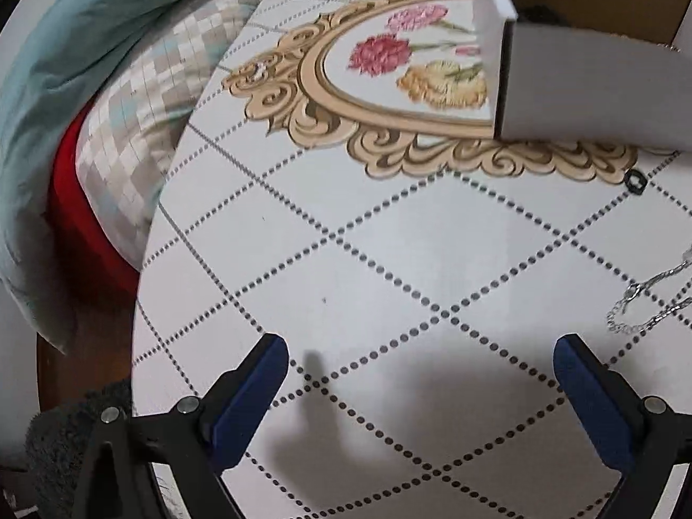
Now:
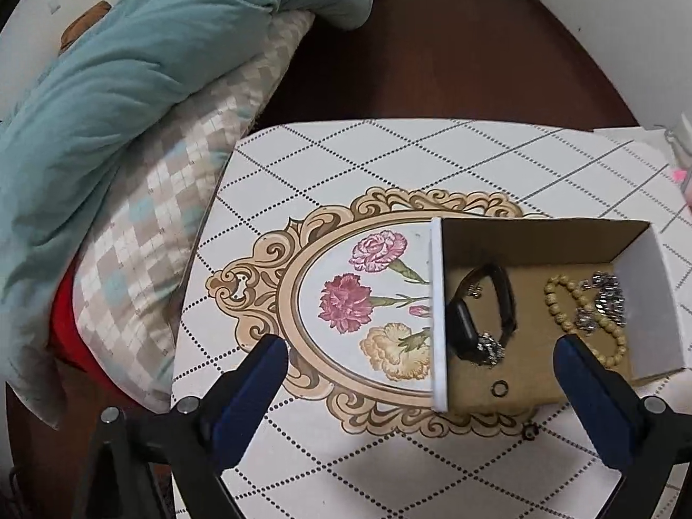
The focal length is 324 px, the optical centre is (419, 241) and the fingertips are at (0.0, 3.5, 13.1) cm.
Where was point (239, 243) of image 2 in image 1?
[263, 44]
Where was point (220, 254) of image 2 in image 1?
[241, 58]
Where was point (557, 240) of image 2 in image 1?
out of view
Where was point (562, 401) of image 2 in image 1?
[669, 149]
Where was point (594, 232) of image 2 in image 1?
out of view
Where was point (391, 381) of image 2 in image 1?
[436, 111]
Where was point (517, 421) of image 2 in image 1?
[616, 167]
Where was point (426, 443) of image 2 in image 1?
[492, 184]
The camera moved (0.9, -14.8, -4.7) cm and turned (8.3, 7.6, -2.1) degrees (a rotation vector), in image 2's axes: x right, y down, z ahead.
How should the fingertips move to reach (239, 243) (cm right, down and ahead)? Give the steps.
Same point in image 1: (263, 44)
Lens distortion: too large to triangulate
Estimated depth ≈ 27.0 cm
Right of the camera ≈ -16.9 cm
Down from the camera ≈ 0.1 cm
From the fingertips = (right, down, depth) − fingertips = (-16.9, 0.1, 27.0) − (0.0, 3.5, 13.1) = (-16.9, -3.4, 13.9) cm
Would closing now pinch that exact spot? no
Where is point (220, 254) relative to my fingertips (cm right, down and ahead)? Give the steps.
Same point in image 1: (241, 58)
Lens distortion: too large to triangulate
Estimated depth ≈ 26.3 cm
Right of the camera ≈ -18.7 cm
Down from the camera ≈ 1.2 cm
From the fingertips = (right, down, depth) − fingertips = (-18.7, 1.2, 26.3) − (0.0, 3.5, 13.1) = (-18.7, -2.3, 13.2) cm
Would closing now pinch that exact spot? no
